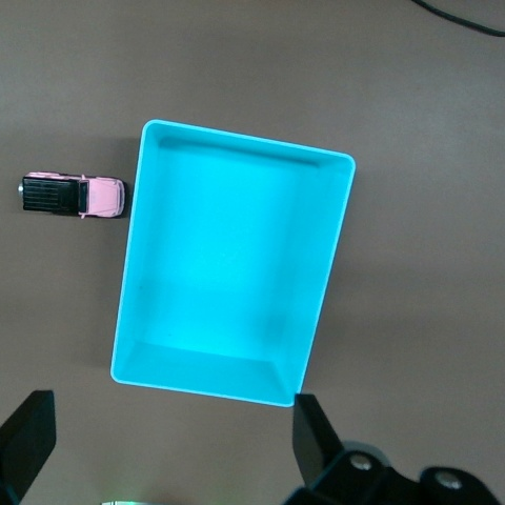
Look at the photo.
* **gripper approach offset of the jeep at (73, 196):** 35.5 centimeters.
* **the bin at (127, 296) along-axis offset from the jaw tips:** 34.3 centimeters.
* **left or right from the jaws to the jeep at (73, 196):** Left.
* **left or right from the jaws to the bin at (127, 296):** Left.
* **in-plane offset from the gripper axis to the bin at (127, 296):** Left: 8.2 centimeters, down: 3.2 centimeters.
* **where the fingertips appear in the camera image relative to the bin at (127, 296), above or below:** Below.
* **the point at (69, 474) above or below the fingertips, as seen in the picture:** Below.
